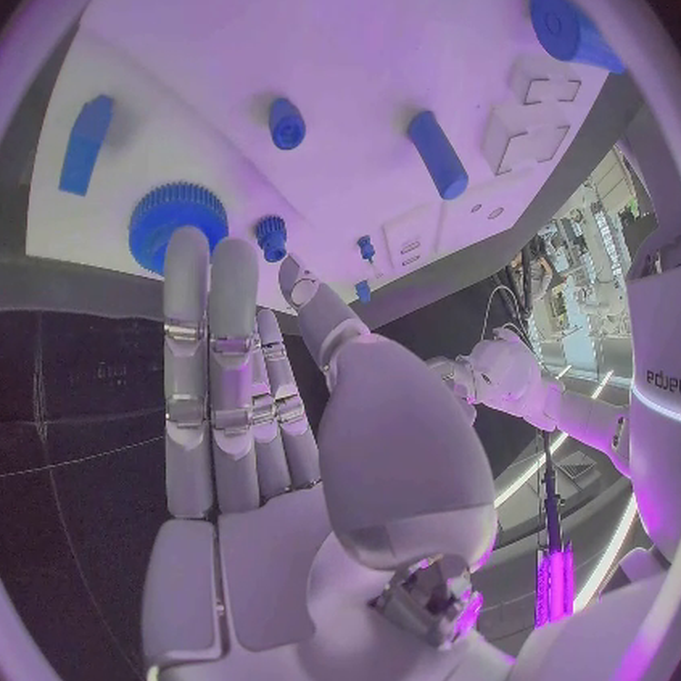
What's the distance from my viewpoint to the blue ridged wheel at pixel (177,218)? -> 9.0 cm.
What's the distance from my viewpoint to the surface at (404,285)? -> 41.6 cm.
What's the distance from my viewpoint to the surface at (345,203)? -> 15.0 cm.
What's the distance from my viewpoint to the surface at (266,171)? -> 9.2 cm.
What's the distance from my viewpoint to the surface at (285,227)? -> 15.7 cm.
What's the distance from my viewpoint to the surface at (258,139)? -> 7.5 cm.
